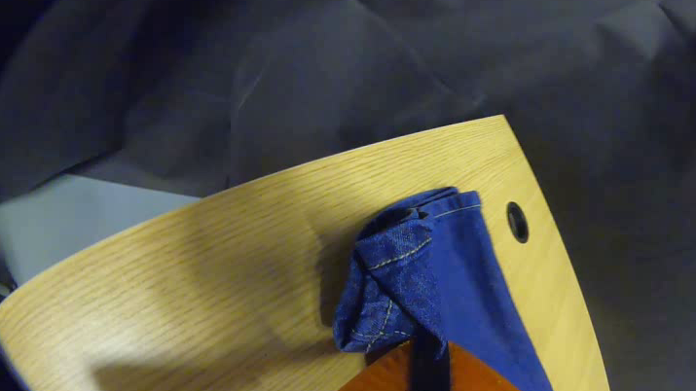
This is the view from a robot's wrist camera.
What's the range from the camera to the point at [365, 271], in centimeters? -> About 15.7 cm
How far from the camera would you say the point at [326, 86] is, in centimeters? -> About 41.8 cm
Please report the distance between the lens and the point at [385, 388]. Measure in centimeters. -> About 9.0 cm
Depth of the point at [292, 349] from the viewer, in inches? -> About 5.8 in
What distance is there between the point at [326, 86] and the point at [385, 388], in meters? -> About 0.415 m
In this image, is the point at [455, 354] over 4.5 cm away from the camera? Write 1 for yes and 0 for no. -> 1
